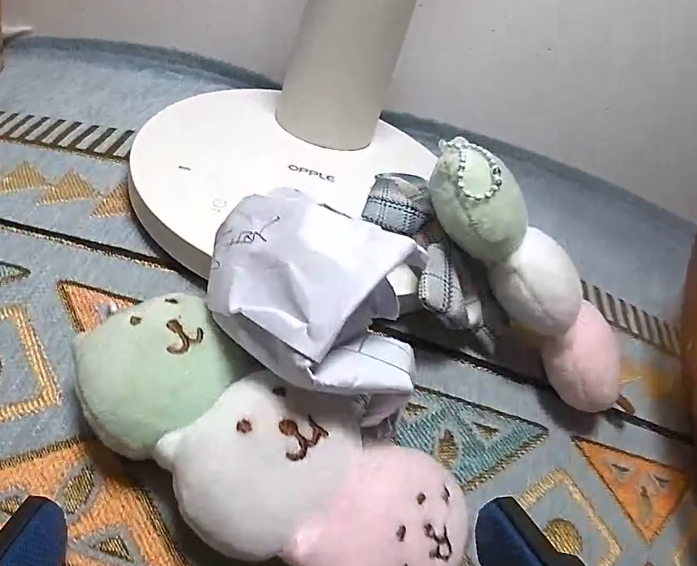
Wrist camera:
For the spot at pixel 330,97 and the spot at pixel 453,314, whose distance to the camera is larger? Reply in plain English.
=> The spot at pixel 330,97 is more distant.
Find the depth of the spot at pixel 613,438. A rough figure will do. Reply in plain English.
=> I'd say 183 mm.
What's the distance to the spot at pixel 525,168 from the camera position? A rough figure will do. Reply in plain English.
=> Depth: 302 mm.
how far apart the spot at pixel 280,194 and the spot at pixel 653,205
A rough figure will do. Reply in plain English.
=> Close to 296 mm.
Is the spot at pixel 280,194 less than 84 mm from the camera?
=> Nope
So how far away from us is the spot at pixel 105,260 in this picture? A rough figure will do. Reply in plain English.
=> 163 mm from the camera.
